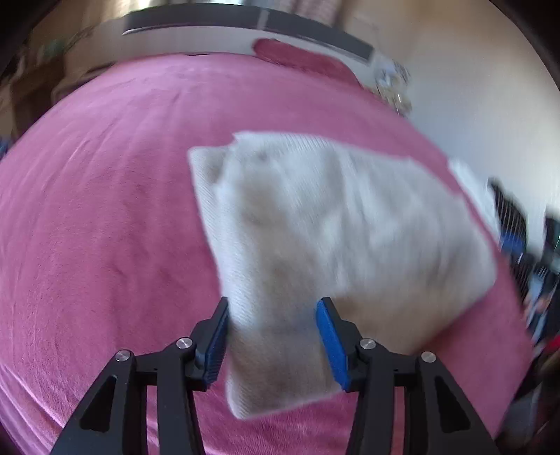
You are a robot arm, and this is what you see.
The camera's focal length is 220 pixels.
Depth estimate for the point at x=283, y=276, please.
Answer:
Somewhere near 13.2 cm.
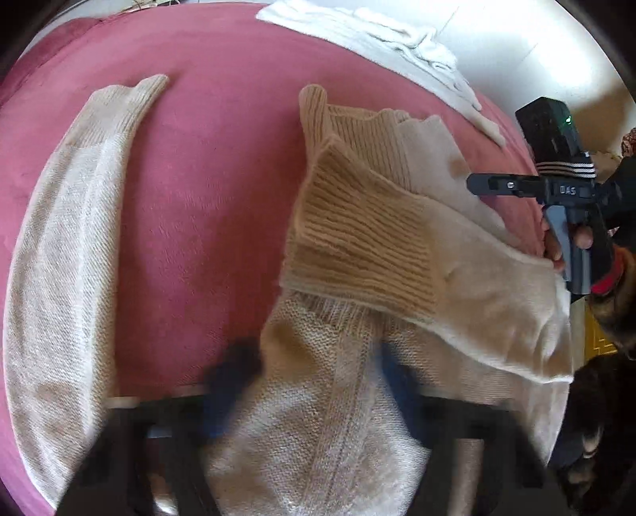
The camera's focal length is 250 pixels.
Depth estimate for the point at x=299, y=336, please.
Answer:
Somewhere near 10.5 cm.
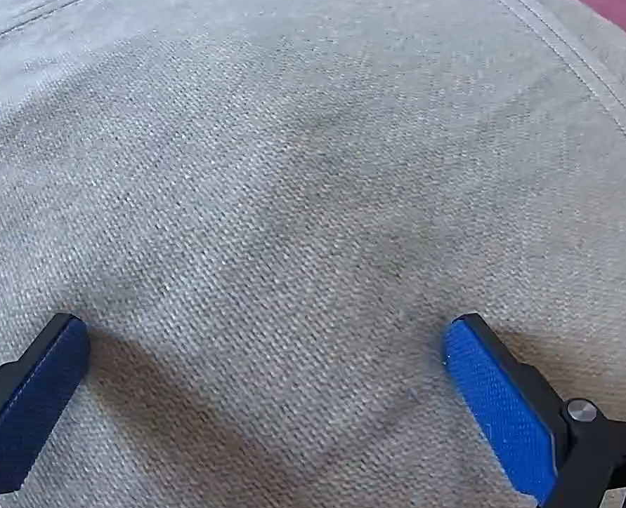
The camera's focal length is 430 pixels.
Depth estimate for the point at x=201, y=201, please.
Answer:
Somewhere near 12.9 cm.
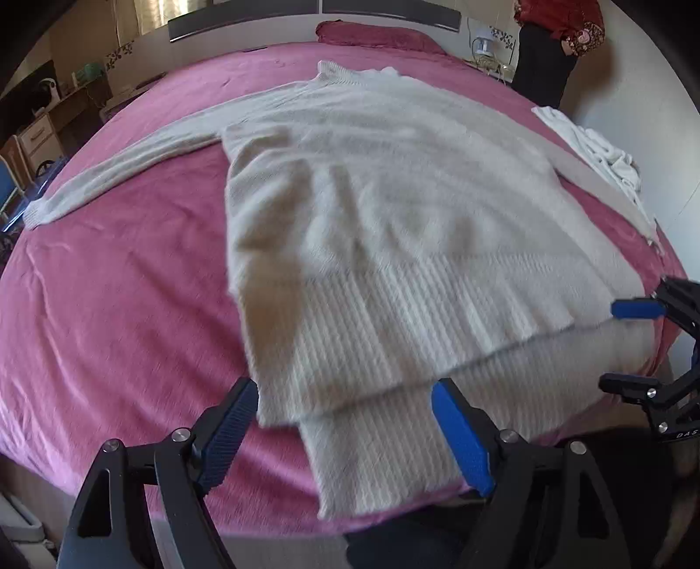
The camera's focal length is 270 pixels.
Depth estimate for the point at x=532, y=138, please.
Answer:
Somewhere near 32.0 cm.
